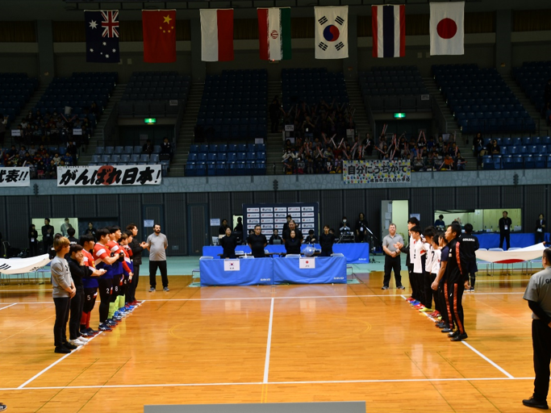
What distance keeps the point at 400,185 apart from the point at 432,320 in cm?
1428

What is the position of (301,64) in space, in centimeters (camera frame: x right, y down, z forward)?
(153, -847, 3452)

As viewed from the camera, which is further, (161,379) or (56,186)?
(56,186)

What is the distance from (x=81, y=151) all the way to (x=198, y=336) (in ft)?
62.9

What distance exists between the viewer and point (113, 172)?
25437 mm

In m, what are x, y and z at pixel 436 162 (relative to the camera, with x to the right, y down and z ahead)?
(7.01, -1.92, 25.44)

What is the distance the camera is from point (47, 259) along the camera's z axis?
1716cm

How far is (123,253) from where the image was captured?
11.9 m

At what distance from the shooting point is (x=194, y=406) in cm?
357

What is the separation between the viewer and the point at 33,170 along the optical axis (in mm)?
25616

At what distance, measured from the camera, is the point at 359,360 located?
9.02 m

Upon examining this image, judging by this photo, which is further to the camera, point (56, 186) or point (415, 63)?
point (415, 63)

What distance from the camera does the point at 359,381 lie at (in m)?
7.94

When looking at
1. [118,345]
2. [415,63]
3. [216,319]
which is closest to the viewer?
[118,345]

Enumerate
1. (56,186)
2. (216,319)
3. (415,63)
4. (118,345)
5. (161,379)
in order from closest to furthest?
(161,379), (118,345), (216,319), (56,186), (415,63)

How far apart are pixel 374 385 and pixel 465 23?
102 ft

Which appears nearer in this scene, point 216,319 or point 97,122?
point 216,319

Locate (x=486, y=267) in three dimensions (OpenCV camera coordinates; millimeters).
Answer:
(7045, 2031, 19424)

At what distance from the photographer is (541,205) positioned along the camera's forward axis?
83.8ft

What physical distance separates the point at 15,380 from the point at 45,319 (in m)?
4.89

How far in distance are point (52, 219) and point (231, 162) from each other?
28.1ft

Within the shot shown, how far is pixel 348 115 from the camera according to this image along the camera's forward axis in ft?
94.0

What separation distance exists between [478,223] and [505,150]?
344 centimetres
